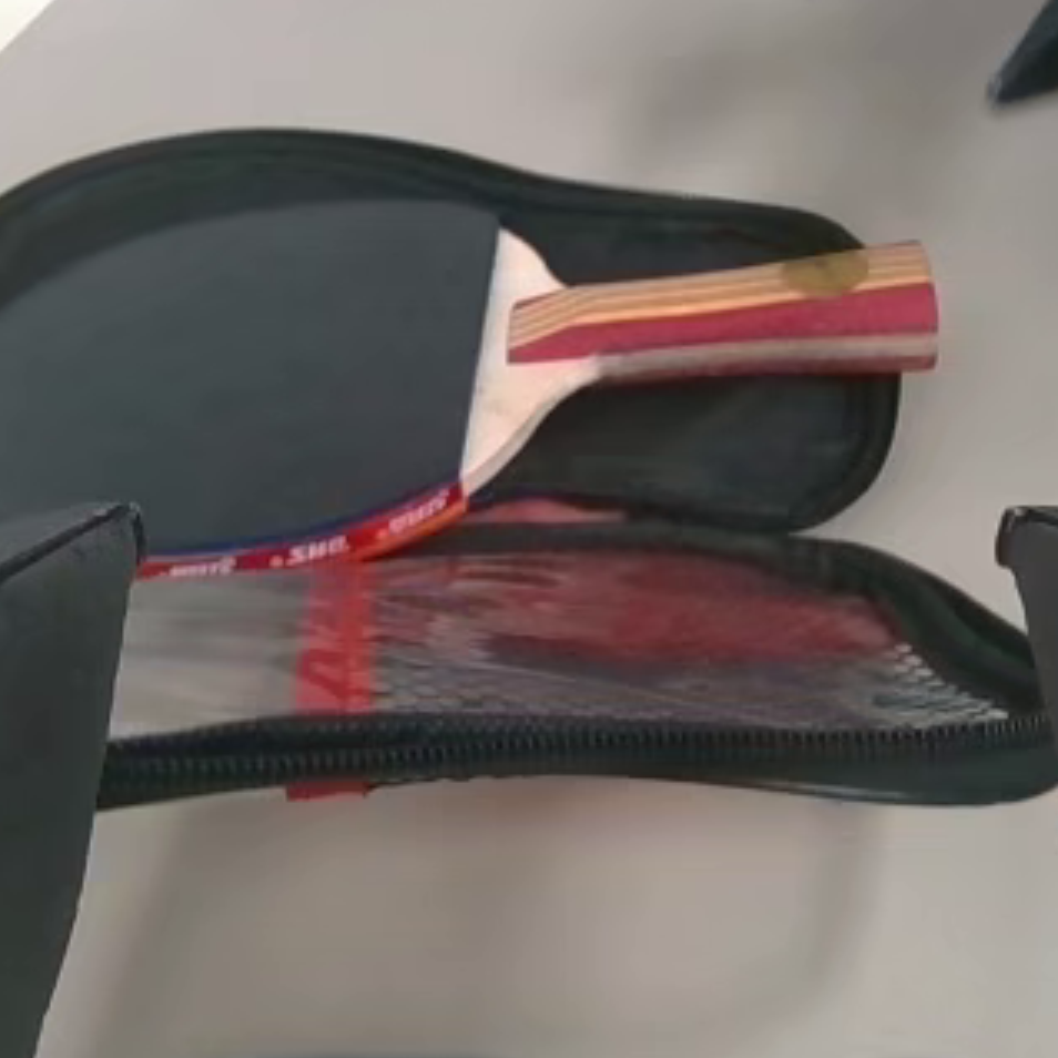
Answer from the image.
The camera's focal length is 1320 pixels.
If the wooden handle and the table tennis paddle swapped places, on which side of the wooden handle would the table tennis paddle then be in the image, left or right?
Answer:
right
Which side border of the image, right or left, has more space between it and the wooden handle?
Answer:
left
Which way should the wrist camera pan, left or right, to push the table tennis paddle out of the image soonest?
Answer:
right
